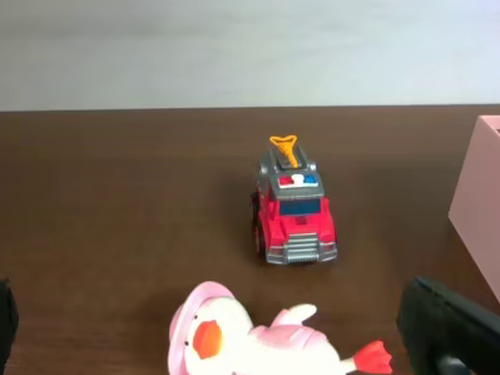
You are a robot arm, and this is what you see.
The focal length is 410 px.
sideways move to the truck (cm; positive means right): +6.4
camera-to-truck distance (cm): 32.4
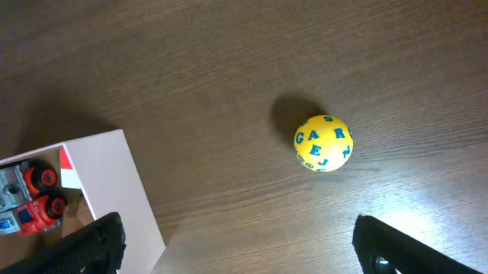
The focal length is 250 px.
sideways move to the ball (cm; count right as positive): +8.5
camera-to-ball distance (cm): 26.1
